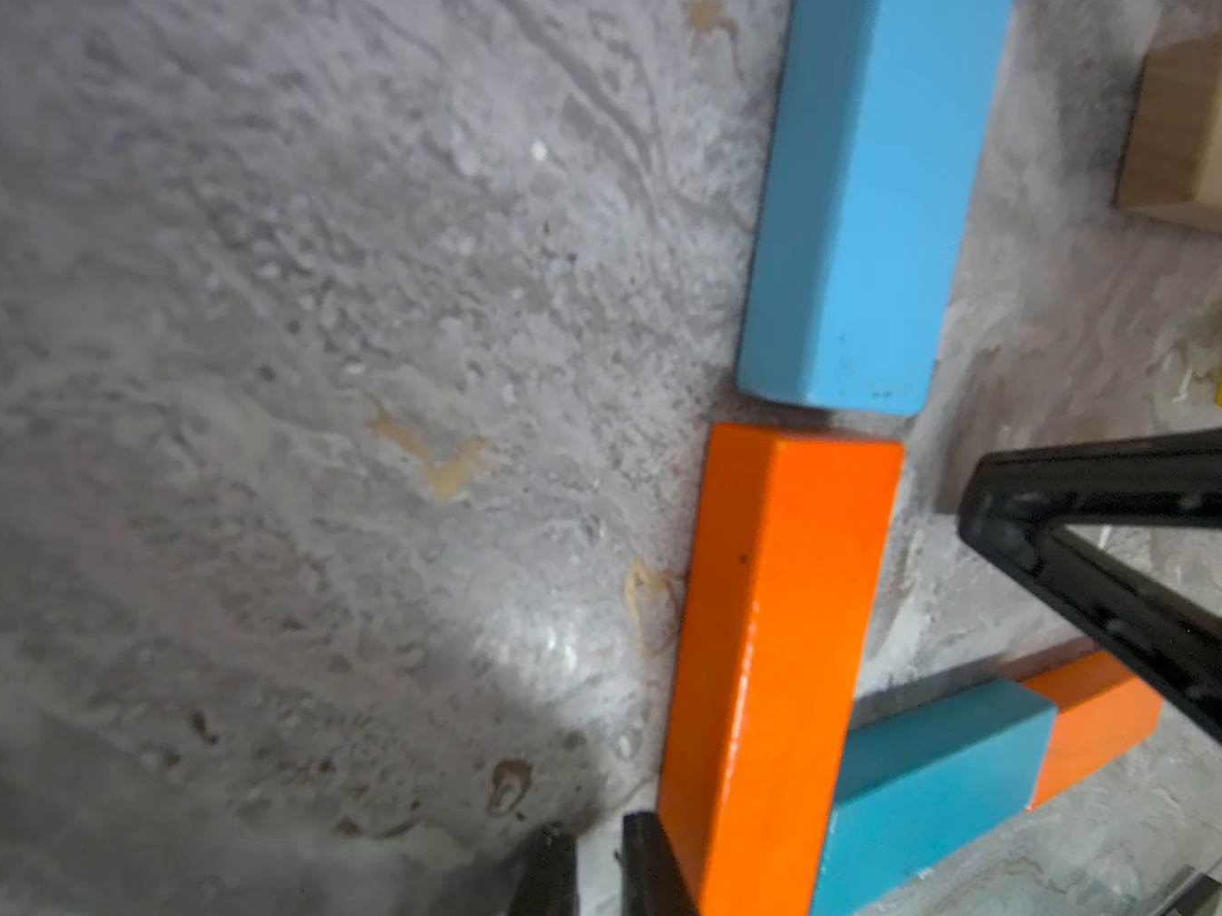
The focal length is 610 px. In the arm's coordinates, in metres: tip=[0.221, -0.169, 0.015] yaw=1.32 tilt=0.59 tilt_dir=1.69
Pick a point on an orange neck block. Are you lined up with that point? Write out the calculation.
Orange neck block: at (775, 636)
Spot straight below the gripper: (589, 825)
Gap right in the image ≈ 0.023 m
Gap up in the image ≈ 0.032 m
Image right, in the arm's axes = (cos(yaw), sin(yaw)) = (cos(1.32), sin(1.32)) = (0.248, 0.969)
Image up, in the arm's axes = (-sin(yaw), cos(yaw)) = (-0.969, 0.248)
Move = gap right × image right + gap up × image up = 0.023 × (0.248, 0.969) + 0.032 × (-0.969, 0.248) = (-0.025, 0.030) m
Goal = tip + move = (0.221, -0.169) + (-0.025, 0.030) = (0.196, -0.139) m
Distance to move = √((-0.025)² + 0.030²) = 0.039 m
Lined up (within 0.02 m)? 0.039 ≥ 0.02, so no
